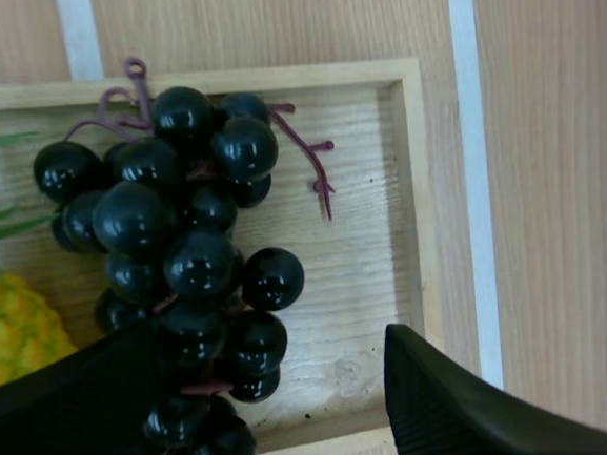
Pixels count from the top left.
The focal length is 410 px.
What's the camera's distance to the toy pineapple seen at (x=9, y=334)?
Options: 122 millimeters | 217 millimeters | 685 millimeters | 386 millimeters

122 millimeters

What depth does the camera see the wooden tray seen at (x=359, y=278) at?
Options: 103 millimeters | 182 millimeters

182 millimeters

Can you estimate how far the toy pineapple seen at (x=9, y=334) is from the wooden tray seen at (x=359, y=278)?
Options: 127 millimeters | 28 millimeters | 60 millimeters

127 millimeters

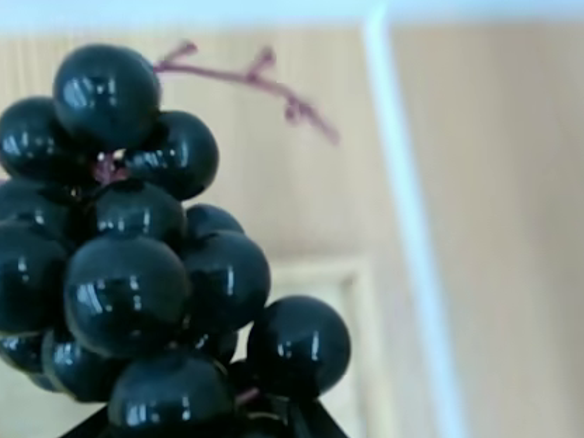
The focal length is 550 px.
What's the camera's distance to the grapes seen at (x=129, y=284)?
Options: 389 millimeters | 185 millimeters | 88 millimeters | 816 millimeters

88 millimeters

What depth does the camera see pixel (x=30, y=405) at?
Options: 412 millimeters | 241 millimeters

241 millimeters

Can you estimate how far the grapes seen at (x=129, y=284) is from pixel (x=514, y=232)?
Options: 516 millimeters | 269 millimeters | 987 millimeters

269 millimeters

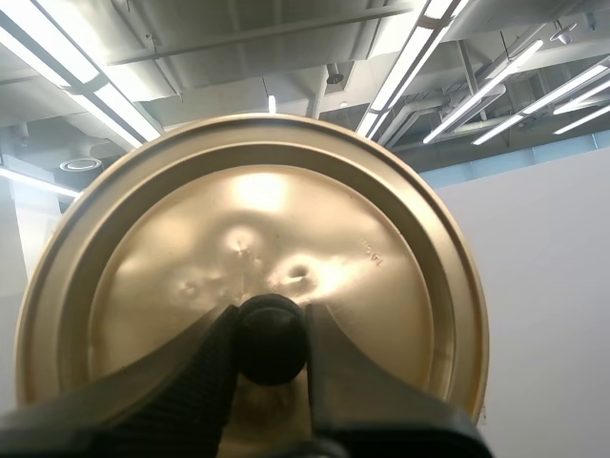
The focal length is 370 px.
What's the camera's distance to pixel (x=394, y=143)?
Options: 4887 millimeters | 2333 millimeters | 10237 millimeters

4887 millimeters

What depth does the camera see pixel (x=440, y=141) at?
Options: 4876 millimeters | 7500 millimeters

4876 millimeters

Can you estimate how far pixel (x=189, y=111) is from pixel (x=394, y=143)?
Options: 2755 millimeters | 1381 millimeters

2755 millimeters

